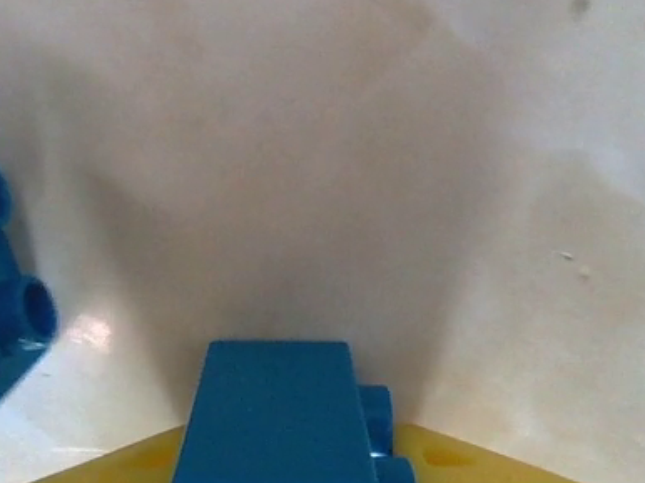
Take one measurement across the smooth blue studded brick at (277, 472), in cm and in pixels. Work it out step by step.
Actual size ≈ 1.9 cm
Edges: (176, 472), (376, 472)
Size in pixels = 376 − 176 = 200 px
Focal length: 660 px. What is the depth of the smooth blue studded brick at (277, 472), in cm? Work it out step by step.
Distance from the camera = focal length × actual size ÷ size in pixels = 660 × 1.9 ÷ 200 = 6.3 cm
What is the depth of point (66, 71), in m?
0.084
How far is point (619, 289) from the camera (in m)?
0.087
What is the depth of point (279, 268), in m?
0.089
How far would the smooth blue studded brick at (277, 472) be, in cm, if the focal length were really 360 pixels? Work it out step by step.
Distance from the camera = focal length × actual size ÷ size in pixels = 360 × 1.9 ÷ 200 = 3.4 cm
